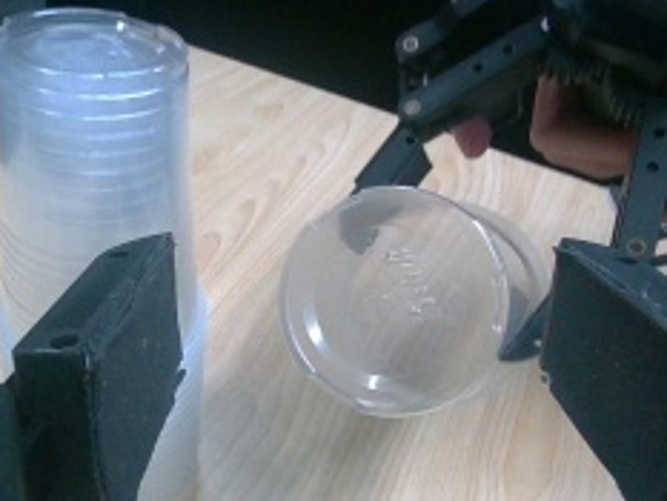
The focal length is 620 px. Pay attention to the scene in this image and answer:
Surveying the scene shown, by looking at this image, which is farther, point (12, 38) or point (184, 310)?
point (184, 310)

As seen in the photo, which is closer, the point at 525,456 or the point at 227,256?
the point at 525,456

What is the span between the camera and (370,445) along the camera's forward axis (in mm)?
297

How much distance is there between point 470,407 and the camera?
1.074 feet

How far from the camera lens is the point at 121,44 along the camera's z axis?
16.0 cm

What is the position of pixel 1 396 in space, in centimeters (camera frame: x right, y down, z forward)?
(-3.7, 1.6, 6.7)

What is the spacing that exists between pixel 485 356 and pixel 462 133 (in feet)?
0.35

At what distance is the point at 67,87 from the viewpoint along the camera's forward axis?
0.476 ft

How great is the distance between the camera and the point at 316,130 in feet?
1.85

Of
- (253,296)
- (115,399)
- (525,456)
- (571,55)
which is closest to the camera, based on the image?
(115,399)

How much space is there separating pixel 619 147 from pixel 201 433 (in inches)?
8.37

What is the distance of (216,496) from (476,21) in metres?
0.21

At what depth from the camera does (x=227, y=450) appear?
280 millimetres

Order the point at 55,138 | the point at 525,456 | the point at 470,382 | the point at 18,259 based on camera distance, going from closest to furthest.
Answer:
1. the point at 470,382
2. the point at 55,138
3. the point at 18,259
4. the point at 525,456

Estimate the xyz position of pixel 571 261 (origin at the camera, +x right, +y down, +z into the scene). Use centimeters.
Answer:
(3.6, 0.2, 9.5)

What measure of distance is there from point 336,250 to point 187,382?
0.339ft

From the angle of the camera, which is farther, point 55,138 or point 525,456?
point 525,456

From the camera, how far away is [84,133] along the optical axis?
150mm

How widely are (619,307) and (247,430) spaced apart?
235 mm

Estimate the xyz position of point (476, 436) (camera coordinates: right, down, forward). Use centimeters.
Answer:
(7.1, 9.3, 31.3)

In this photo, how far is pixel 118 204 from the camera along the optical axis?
16.4 cm

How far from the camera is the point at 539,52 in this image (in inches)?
7.66

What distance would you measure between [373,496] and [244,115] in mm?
381
